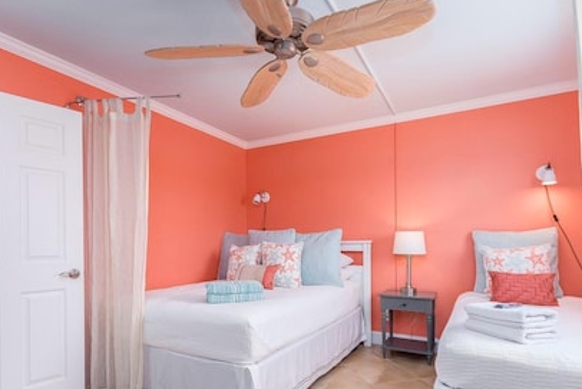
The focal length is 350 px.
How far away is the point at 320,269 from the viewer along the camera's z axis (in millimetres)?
3446

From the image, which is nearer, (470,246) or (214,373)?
(214,373)

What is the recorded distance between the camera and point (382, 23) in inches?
63.6

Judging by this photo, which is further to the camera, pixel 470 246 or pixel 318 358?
pixel 470 246

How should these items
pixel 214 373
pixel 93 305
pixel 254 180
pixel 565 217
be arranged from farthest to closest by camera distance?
1. pixel 254 180
2. pixel 565 217
3. pixel 93 305
4. pixel 214 373

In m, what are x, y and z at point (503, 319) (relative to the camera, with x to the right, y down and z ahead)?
(1.03, 0.61, 1.69)

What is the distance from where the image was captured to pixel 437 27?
2.39 meters

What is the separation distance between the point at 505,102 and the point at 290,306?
2.77 meters

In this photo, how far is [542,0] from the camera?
7.05 ft

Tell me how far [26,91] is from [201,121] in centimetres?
173

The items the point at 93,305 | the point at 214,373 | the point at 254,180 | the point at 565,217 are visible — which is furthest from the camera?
the point at 254,180

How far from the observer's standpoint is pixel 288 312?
232cm

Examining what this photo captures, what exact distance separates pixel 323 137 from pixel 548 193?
2290 mm

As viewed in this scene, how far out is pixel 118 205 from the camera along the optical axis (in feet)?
8.23

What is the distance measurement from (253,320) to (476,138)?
9.25 ft

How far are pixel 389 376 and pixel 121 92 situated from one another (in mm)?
3340

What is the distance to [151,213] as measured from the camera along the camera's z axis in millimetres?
3331

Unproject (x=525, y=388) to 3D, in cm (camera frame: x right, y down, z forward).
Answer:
(102, 85, 149)

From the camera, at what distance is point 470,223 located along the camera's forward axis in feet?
11.3

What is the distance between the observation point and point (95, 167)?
2595 mm

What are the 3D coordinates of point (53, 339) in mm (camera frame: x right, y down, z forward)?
(-1582, 969, 2220)

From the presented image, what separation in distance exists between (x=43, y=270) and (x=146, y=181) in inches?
34.6

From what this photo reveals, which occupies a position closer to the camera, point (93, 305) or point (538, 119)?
point (93, 305)
